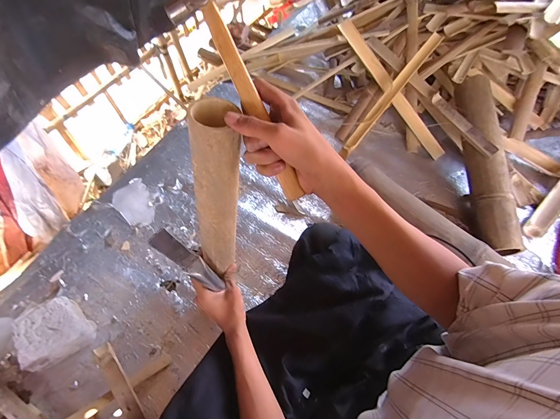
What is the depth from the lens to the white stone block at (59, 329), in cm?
66.2
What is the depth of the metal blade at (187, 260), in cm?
52.8
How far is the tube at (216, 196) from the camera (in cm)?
47.5
